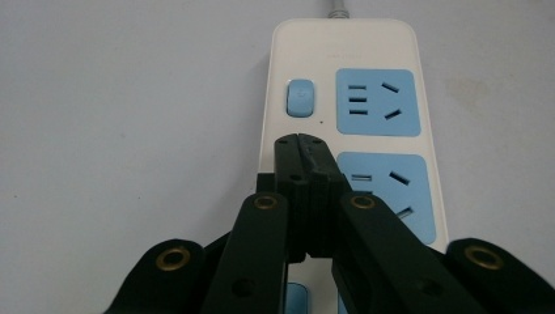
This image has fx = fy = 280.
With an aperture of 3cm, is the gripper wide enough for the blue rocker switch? Yes.
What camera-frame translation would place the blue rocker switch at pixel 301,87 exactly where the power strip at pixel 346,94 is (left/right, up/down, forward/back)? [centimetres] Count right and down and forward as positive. 2, 0, 0
